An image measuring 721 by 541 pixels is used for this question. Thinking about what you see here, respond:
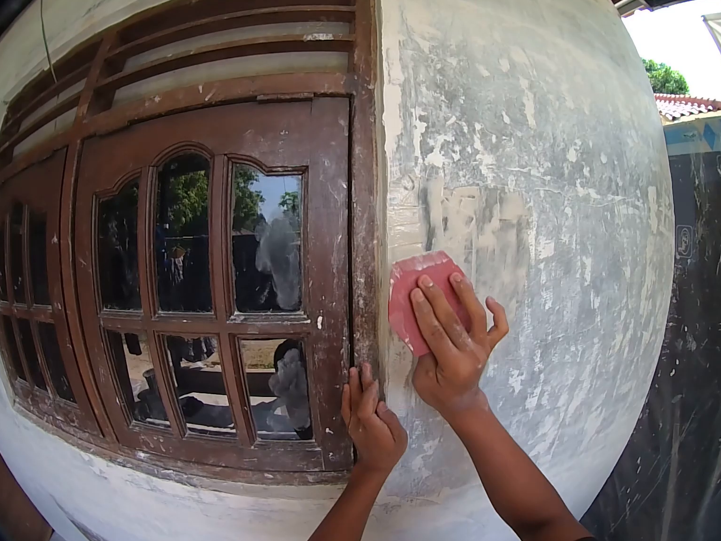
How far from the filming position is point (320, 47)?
356 mm

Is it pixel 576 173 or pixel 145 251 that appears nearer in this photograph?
pixel 145 251

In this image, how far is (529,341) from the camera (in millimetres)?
405

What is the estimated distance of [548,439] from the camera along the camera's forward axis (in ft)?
1.462

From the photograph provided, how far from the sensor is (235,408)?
0.390 m

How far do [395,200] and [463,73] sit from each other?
0.237 metres

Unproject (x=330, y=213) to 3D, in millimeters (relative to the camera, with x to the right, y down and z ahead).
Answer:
(-40, -76, 382)

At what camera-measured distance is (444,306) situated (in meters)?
0.273

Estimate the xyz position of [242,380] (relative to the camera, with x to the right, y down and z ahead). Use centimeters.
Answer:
(-18.3, 16.9, 39.9)

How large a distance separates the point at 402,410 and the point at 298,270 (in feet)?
0.831

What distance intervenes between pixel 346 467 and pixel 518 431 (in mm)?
325

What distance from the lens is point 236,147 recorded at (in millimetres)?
355

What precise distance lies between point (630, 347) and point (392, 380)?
24.80 inches

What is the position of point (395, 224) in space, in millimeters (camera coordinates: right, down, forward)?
(44, -57, 357)

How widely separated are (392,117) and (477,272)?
0.239 meters

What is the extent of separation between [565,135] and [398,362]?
480 millimetres

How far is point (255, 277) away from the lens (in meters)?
0.391

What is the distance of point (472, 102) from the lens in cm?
34.9

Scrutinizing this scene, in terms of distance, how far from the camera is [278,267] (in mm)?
392
